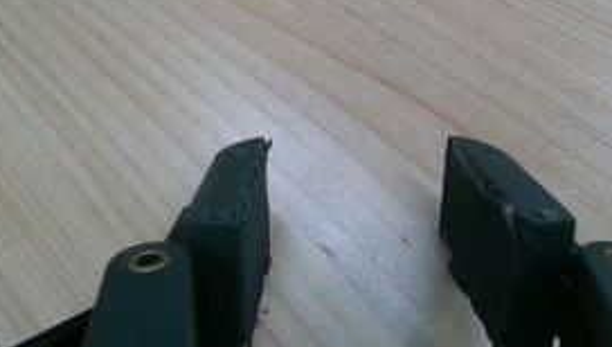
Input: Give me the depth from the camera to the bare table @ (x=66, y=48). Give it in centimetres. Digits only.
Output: 15
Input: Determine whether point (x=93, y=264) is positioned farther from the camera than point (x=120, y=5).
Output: no
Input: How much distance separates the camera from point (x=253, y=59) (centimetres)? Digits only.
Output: 14
